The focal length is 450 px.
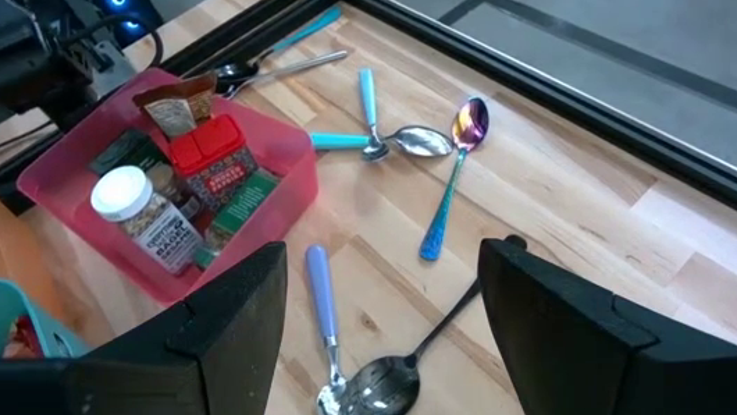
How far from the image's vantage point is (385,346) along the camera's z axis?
1.172 feet

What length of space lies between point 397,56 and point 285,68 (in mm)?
138

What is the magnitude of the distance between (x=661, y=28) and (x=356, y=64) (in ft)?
5.55

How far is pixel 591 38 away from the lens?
1735 millimetres

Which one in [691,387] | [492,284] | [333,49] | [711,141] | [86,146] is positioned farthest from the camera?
[711,141]

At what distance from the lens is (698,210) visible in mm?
379

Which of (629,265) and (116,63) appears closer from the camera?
(629,265)

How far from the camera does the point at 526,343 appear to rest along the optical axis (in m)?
0.10

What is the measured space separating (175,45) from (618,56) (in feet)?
5.31

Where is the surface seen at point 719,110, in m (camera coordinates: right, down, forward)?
(1.124, -0.311, 1.474)

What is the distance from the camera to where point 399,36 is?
0.56 m

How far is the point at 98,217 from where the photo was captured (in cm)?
46.8

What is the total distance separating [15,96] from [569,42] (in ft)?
5.92

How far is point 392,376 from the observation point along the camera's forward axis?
13.06 inches

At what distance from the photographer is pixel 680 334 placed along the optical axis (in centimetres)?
6.7

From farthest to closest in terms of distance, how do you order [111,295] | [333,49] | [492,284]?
[333,49] → [111,295] → [492,284]

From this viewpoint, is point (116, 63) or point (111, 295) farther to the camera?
point (116, 63)

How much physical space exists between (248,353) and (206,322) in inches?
0.59

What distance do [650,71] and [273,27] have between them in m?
1.53

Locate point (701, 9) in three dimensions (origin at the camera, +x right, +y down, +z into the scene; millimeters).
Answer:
(1272, -758, 1739)

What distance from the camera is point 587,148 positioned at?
427mm

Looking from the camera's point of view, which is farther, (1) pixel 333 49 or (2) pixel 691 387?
(1) pixel 333 49

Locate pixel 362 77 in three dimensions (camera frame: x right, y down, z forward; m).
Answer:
(-0.008, -0.149, 0.514)
